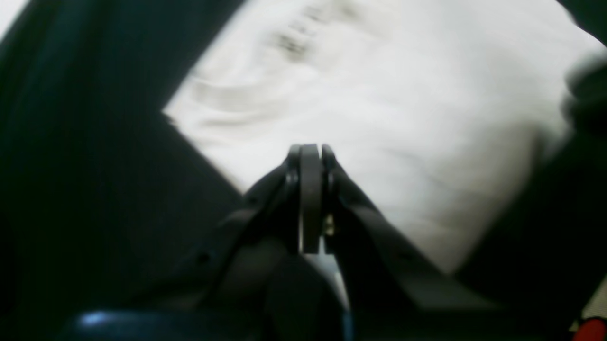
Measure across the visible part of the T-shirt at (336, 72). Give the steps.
Actual size ≈ 23.8 cm
Opposite edges: (222, 29), (536, 150)
Size in pixels = √((536 - 222)² + (150 - 29)²) = 337 px
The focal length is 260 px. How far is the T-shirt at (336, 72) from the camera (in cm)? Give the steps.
Depth = focal length × actual size / size in pixels = 260 × 23.8 / 337 = 18.4 cm
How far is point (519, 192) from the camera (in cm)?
14.2
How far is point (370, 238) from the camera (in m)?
0.07
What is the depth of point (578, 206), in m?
0.13
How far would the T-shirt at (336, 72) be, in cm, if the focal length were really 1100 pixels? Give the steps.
Depth = focal length × actual size / size in pixels = 1100 × 23.8 / 337 = 77.7 cm
